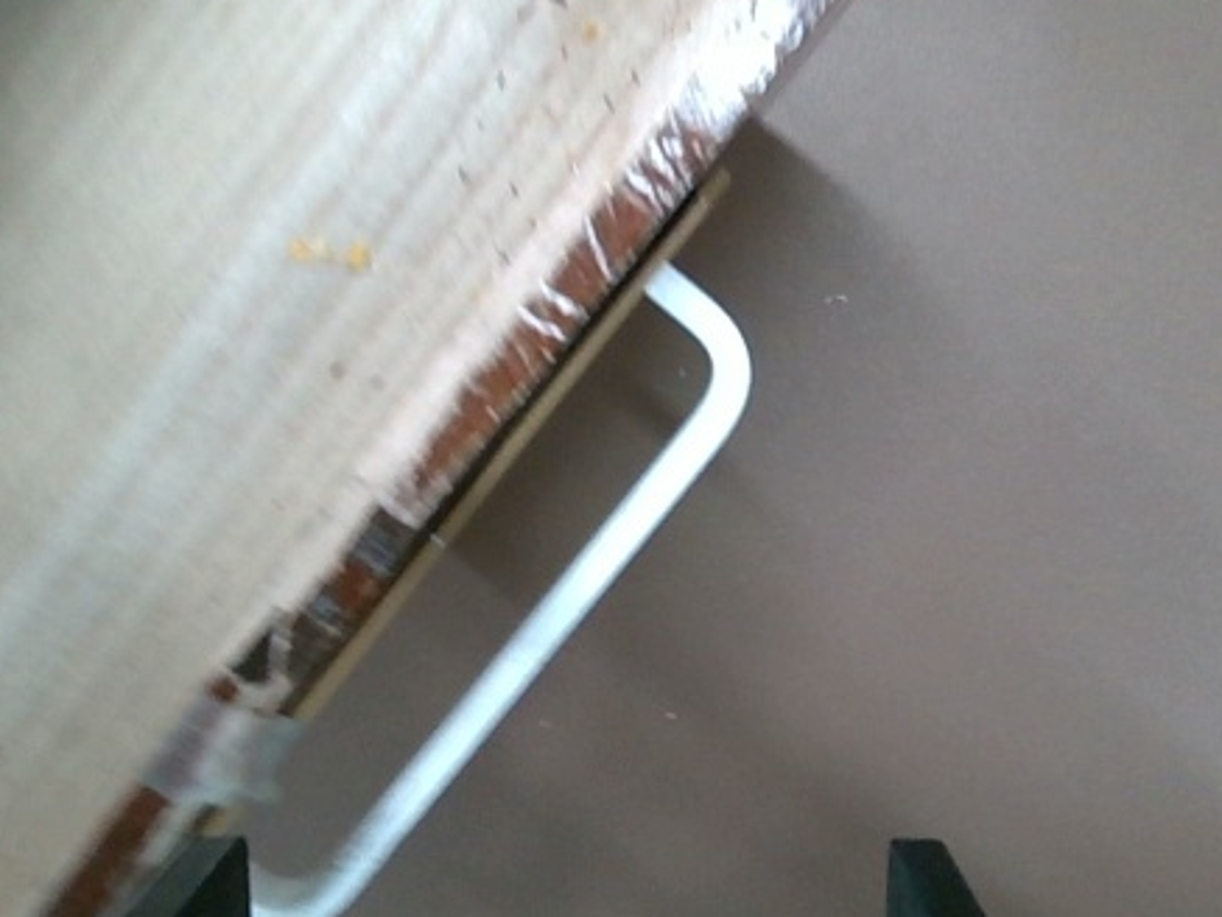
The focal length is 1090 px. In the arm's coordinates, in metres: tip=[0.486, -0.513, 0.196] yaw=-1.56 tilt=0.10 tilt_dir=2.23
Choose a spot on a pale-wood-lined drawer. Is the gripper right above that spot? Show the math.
Pale-wood-lined drawer: pixel (155, 255)
Going straight down, the gripper lands at: (654, 556)
Error right in the picture: about -0.106 m
Error up in the picture: about 0.098 m
Picture right, in the arm's axes = (cos(yaw), sin(yaw)) = (cos(-1.56), sin(-1.56)) = (0.011, -1.000)
Picture up, in the arm's axes = (-sin(yaw), cos(yaw)) = (1.000, 0.011)
Move = error right * picture right + error up * picture up = -0.106 * (0.011, -1.000) + 0.098 * (1.000, 0.011) = (0.097, 0.107) m
Goal = tip + move = (0.486, -0.513) + (0.097, 0.107) = (0.583, -0.406) m
Distance to move = sqrt(0.097^2 + 0.107^2) = 0.144 m
Lined up (within 0.02 m)? 0.144 >= 0.02, so no
